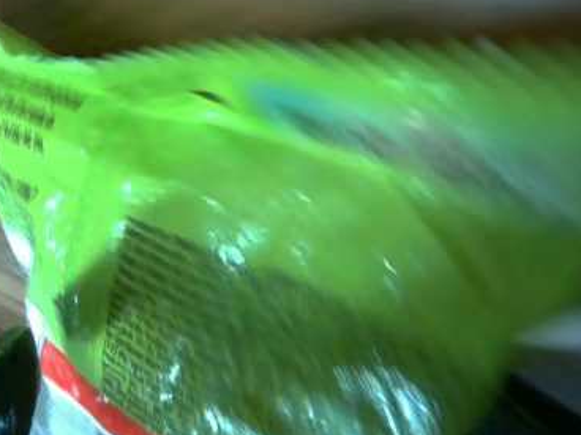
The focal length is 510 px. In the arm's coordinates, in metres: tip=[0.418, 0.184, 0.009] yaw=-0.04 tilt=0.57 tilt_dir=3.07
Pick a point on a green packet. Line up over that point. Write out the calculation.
Green packet: at (307, 215)
Where the gripper would land: (274, 301)
Gap right in the picture ≈ 0.012 m
Gap up in the picture ≈ 0.031 m
Picture right, in the arm's axes = (cos(yaw), sin(yaw)) = (cos(-0.04), sin(-0.04)) = (0.999, -0.040)
Picture up, in the arm's axes = (-sin(yaw), cos(yaw)) = (0.040, 0.999)
Move = gap right × picture right + gap up × picture up = 0.012 × (0.999, -0.040) + 0.031 × (0.040, 0.999) = (0.013, 0.030) m
New position = tip + move = (0.418, 0.184) + (0.013, 0.030) = (0.431, 0.214) m
Distance to move = √(0.013² + 0.030²) = 0.033 m
Lined up to begin with (within 0.02 m)? 0.033 ≥ 0.02, so no
